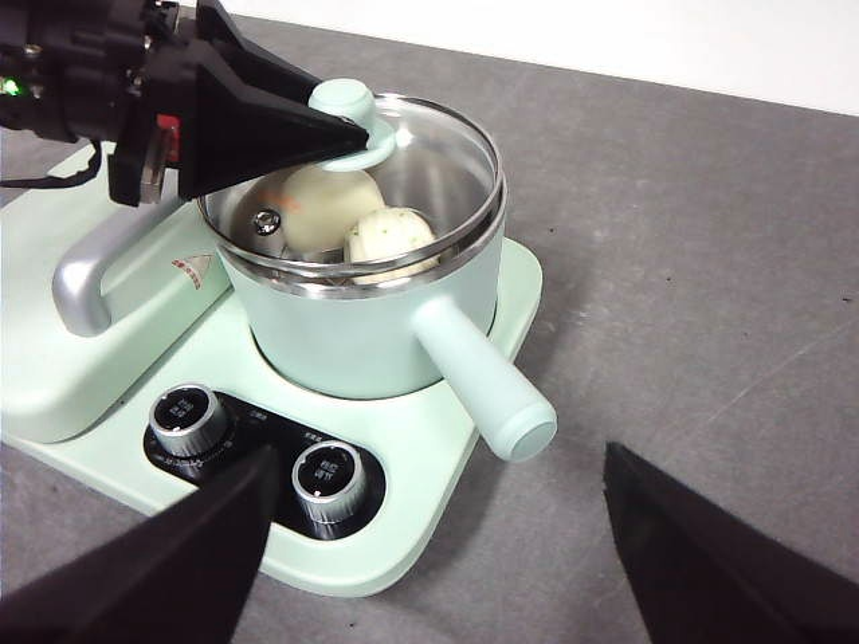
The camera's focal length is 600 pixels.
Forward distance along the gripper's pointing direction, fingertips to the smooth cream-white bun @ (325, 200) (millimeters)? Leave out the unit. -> 240
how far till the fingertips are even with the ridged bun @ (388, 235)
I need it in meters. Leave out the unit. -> 0.217
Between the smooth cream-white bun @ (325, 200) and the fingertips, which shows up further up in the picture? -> The smooth cream-white bun @ (325, 200)
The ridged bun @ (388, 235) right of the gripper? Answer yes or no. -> No
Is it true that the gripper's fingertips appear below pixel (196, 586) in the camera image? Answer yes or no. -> No
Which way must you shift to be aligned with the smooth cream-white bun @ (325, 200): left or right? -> left
